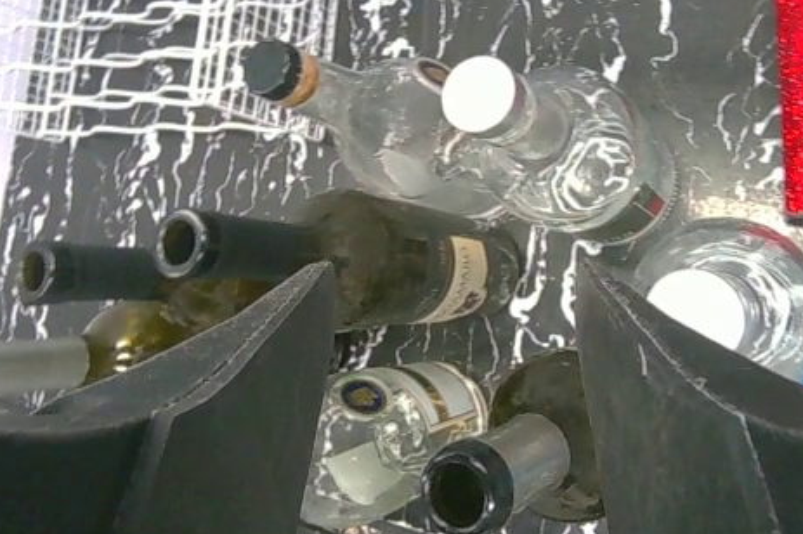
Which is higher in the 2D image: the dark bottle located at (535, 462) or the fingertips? In the 2D image, the fingertips appear higher than the dark bottle located at (535, 462).
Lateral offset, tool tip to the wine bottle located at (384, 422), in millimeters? I'd say 42 mm left.
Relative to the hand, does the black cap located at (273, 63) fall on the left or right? Left, I think.
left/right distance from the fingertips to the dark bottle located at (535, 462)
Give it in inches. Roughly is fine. 1 in right or so.
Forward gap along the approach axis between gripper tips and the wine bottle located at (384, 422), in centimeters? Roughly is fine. That'd be 7 cm.
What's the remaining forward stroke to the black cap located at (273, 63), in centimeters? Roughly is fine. It's 16 cm.
